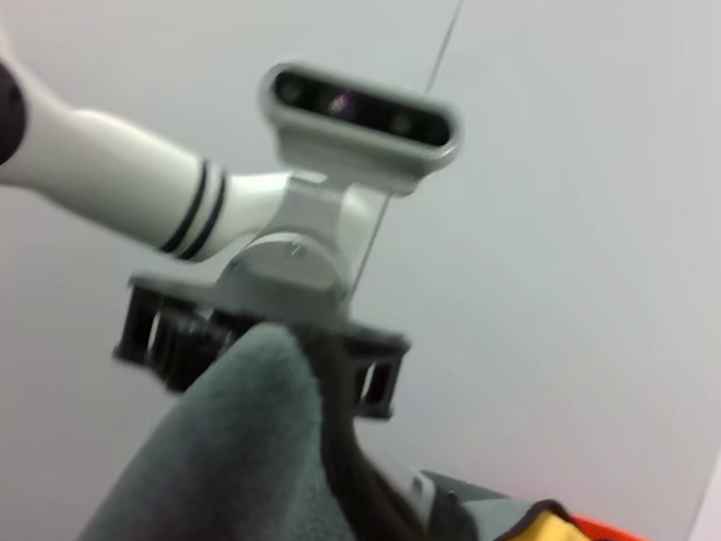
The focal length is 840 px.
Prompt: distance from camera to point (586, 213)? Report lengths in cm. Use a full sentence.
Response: In this image, the depth of point (586, 213) is roughly 76.3 cm.

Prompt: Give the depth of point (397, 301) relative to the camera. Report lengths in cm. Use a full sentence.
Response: In this image, the depth of point (397, 301) is roughly 72.3 cm.

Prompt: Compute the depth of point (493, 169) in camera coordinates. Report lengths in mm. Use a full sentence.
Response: The camera is separated from point (493, 169) by 741 mm.

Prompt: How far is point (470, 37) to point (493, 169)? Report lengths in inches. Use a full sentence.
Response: The estimated distance from point (493, 169) to point (470, 37) is 4.5 in.

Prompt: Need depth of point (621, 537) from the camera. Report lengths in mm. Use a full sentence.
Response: The range from the camera to point (621, 537) is 704 mm.

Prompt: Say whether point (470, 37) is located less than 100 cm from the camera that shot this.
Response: Yes

